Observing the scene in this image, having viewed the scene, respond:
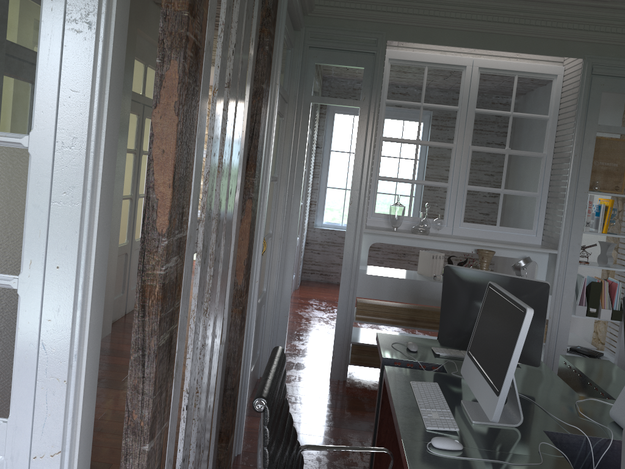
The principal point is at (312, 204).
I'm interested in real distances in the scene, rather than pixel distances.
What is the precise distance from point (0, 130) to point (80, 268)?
0.48m

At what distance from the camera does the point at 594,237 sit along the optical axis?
16.6 ft

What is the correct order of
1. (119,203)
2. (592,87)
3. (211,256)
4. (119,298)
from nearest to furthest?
(211,256), (592,87), (119,203), (119,298)

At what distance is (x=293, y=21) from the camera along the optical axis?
3756 millimetres

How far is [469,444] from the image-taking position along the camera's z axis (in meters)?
1.84

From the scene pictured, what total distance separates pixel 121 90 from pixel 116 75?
0.21 feet

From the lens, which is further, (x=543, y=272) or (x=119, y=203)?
(x=119, y=203)

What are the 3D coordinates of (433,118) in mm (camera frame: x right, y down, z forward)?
(998, -713, 4476)

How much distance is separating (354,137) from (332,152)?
1.33 feet

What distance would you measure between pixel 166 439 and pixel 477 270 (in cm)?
164

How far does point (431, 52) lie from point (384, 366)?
2859mm

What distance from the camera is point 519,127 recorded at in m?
4.44

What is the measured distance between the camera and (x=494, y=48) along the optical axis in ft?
13.4

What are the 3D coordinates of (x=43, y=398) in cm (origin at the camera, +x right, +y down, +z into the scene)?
(-82, 59, 164)

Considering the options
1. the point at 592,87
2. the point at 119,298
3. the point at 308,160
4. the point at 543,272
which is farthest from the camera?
the point at 308,160

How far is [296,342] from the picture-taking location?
506 centimetres

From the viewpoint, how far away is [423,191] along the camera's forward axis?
4509 millimetres

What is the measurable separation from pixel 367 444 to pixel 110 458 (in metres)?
1.46

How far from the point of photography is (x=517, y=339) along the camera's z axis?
1.84 meters

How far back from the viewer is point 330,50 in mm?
4145

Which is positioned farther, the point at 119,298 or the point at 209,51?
the point at 119,298

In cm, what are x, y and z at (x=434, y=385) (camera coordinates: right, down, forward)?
(52, 77, 231)

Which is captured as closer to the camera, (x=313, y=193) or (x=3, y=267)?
(x=3, y=267)
